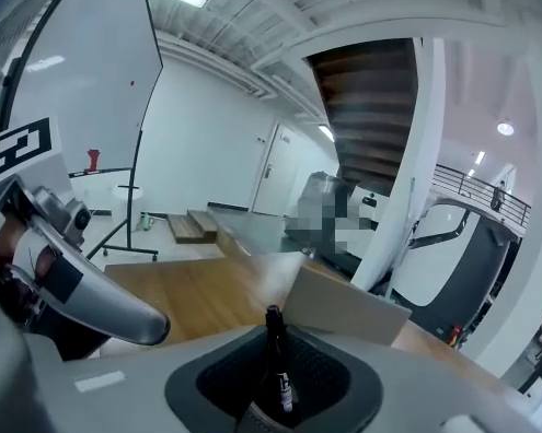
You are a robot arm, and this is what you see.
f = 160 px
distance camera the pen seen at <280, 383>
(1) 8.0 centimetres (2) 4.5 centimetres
1
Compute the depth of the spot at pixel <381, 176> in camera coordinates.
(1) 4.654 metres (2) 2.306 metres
2
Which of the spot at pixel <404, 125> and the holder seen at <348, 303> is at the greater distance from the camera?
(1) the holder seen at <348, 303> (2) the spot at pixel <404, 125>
2
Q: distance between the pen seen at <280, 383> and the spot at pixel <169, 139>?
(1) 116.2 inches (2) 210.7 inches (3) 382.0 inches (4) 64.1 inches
1
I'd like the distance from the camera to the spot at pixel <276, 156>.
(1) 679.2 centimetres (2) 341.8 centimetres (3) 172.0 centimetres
2
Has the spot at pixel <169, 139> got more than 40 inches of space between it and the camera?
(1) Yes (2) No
1
